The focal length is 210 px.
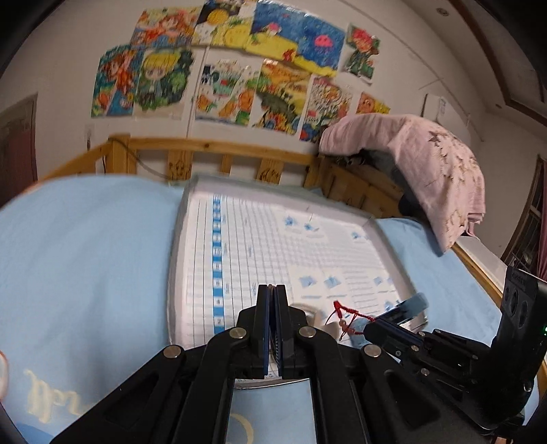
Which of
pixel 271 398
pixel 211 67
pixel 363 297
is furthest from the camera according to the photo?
pixel 211 67

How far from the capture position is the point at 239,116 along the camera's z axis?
880mm

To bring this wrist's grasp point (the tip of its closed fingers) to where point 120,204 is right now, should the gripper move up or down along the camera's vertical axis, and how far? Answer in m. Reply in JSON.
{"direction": "up", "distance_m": 0.076}

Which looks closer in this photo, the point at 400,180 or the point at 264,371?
the point at 264,371

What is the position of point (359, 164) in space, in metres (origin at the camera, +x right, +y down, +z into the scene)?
(0.401, -0.334, 0.849)

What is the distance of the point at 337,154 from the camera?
892 mm

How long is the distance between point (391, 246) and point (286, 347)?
1.190 ft

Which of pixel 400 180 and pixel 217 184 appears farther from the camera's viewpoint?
pixel 400 180

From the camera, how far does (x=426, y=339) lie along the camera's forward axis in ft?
0.406

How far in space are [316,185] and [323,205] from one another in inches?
32.49

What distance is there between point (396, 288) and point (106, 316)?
0.412 meters

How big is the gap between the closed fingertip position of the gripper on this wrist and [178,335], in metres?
0.090

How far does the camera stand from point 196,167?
93.9 cm

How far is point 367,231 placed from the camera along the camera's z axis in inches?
15.84

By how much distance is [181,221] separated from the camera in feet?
0.700

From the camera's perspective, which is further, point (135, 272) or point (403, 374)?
point (135, 272)

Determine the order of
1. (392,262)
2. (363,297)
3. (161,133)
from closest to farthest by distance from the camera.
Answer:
(363,297), (392,262), (161,133)

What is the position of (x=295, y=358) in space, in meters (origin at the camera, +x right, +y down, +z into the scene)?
(0.009, 0.043, 0.067)

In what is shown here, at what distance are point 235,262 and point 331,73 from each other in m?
1.145

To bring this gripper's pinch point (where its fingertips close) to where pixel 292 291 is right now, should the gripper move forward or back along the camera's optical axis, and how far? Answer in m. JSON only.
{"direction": "forward", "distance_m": 0.106}

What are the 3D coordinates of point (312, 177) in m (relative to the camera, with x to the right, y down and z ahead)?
(0.231, -0.334, 1.111)

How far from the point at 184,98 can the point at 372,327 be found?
41.10 inches

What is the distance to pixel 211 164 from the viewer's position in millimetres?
952

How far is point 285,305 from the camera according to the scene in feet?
0.315

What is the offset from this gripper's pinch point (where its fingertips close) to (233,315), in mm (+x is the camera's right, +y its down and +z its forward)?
(-35, 40, 62)

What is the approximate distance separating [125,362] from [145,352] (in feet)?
0.068

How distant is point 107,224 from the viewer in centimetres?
17.9
